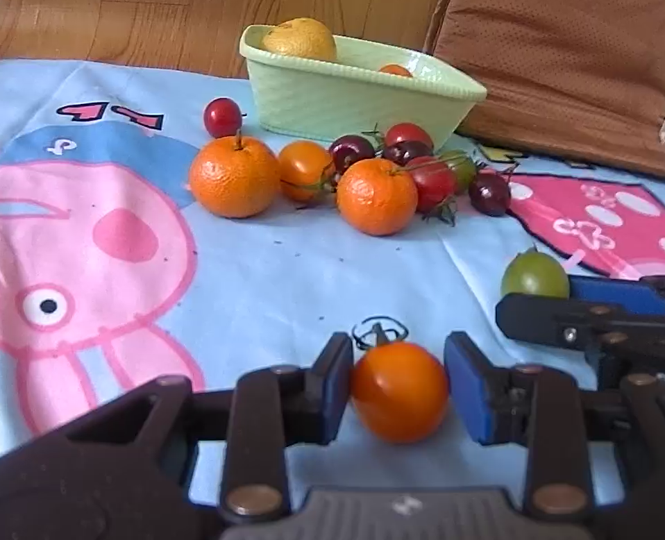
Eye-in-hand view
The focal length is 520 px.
### Is distance camera to the surface at [148, 421] smaller than 1 inch?
No.

### Is distance camera to the surface at [366, 312] smaller than 5.1 inches?
No.

### Is distance camera to the surface at [1, 406] smaller than 3 inches?
No.

### Is distance camera to the surface at [300, 198] smaller than 20 inches?
Yes.

### Is distance camera to the surface at [59, 105] smaller than 7 inches?
No.

